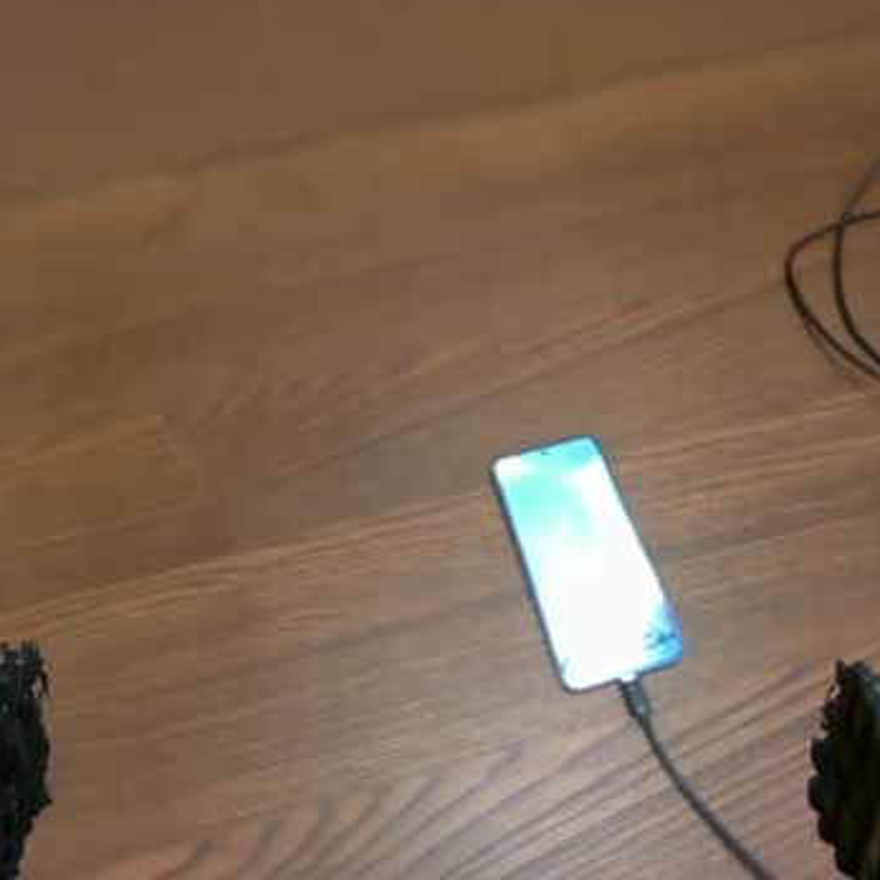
(1) Is the phone at 587,572 less than 270 mm from where the fingers end?
Solution: nope
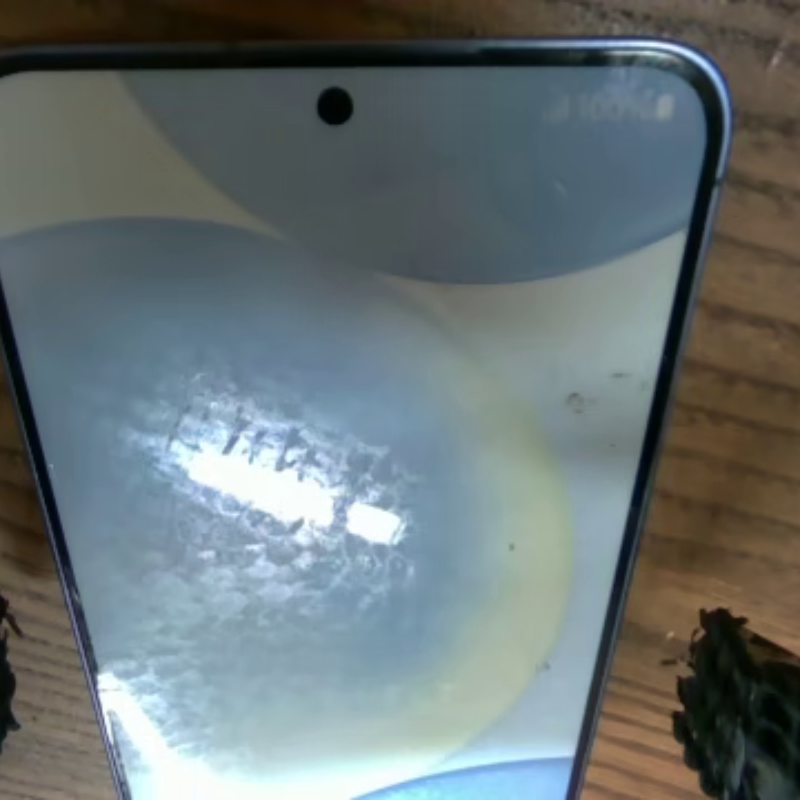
(2) Is the phone at 343,247 less than 110 mm from where the fingers end?
Solution: yep
